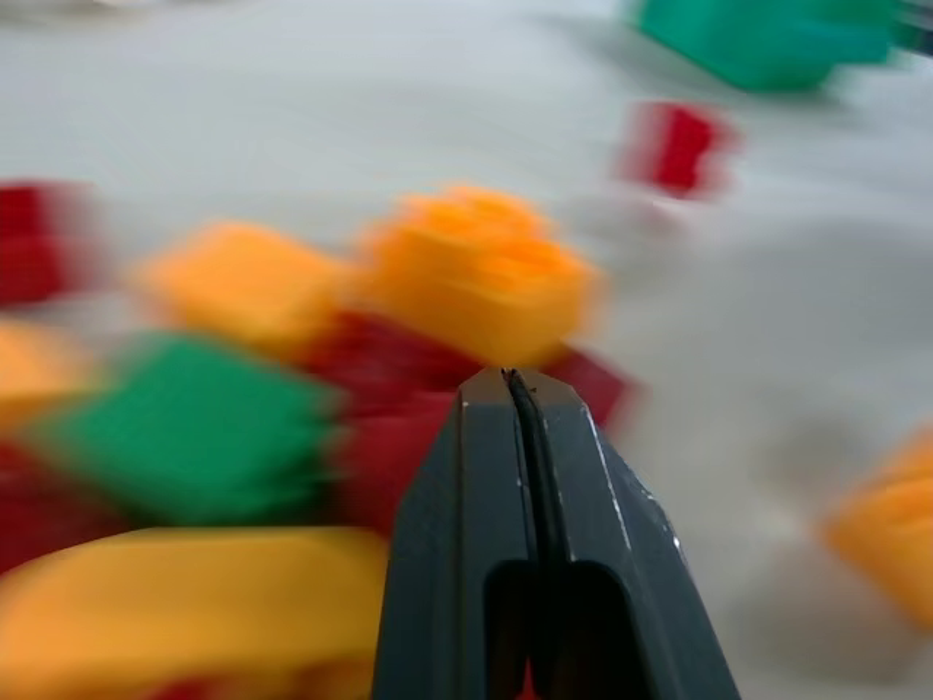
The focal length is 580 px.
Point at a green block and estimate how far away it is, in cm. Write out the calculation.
Location: (209, 436)
Edge pixels: (97, 397), (323, 485)
Span in the image = sqrt((323 - 97)^2 + (485 - 397)^2) = 243 px
True span ≈ 4.8 cm
Depth = focal length * true span / span in the image = 580 * 4.8 / 243 = 11.5 cm
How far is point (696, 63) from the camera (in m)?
0.41
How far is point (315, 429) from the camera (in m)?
0.11
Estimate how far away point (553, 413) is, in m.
0.07
